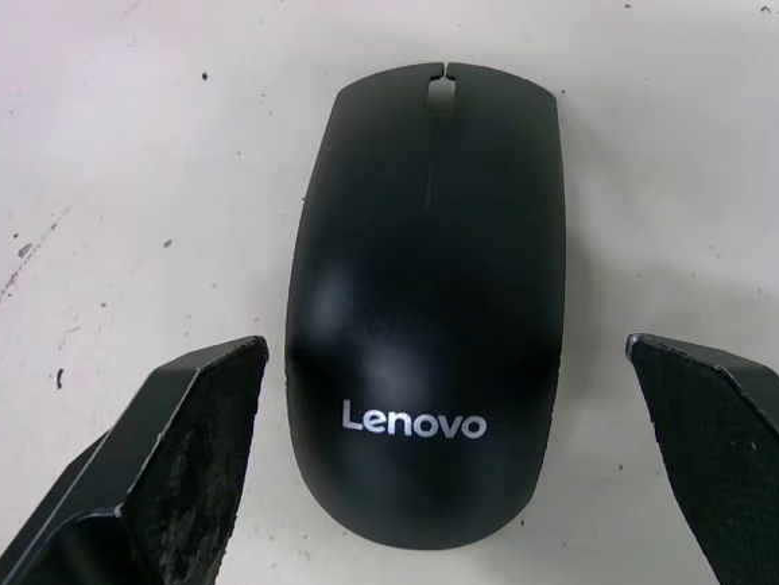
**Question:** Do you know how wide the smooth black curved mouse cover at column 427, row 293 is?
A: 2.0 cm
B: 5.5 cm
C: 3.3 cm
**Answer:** B

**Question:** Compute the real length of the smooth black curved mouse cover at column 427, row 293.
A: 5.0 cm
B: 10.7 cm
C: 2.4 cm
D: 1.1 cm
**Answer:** B

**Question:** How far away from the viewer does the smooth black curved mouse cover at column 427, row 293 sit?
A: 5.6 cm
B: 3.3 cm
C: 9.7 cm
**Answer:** C

